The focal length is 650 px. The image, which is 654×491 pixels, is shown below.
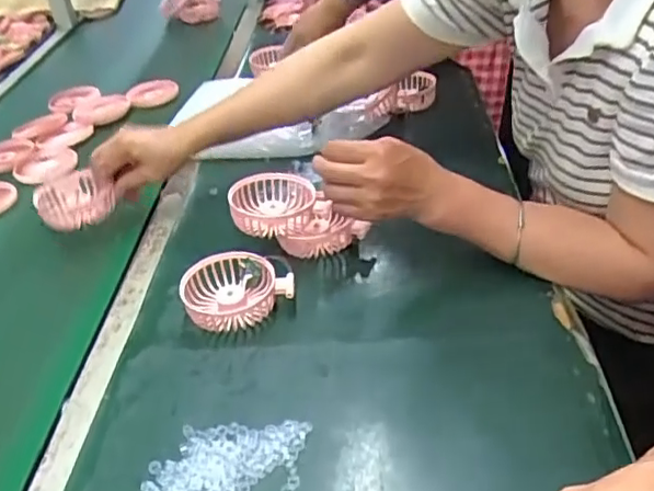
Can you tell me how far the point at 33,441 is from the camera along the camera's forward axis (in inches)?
23.15

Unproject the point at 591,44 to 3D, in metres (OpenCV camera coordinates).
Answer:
(0.231, -0.176, 0.576)

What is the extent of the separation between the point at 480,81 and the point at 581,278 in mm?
551

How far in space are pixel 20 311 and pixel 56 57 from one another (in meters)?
0.98

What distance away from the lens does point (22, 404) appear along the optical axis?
0.60 meters

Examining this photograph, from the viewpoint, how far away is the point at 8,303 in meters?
0.67

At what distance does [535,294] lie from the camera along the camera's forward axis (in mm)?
600

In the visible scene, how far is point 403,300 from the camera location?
612mm

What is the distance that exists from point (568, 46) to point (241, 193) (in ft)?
1.14

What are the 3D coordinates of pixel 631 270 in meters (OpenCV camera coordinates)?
(0.268, 0.022, 0.573)

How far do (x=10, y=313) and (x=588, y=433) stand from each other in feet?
1.79

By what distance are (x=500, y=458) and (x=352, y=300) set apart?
209 millimetres

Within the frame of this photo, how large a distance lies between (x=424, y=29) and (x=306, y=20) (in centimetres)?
42.9

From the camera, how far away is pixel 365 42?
2.438 ft

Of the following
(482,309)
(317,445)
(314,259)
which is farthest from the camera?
(314,259)

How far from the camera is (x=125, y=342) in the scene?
614mm

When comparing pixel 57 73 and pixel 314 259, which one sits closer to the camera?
pixel 314 259

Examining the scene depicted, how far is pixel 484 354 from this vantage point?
55.6cm

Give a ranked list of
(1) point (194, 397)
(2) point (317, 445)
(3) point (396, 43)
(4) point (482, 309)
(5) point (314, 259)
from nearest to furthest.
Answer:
(2) point (317, 445) < (1) point (194, 397) < (4) point (482, 309) < (5) point (314, 259) < (3) point (396, 43)

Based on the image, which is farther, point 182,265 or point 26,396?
point 182,265

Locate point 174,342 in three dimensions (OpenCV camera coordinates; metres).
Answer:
(-0.138, 0.088, 0.590)

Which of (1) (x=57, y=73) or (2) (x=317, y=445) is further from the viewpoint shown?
(1) (x=57, y=73)

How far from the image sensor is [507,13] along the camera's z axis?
70.7 centimetres
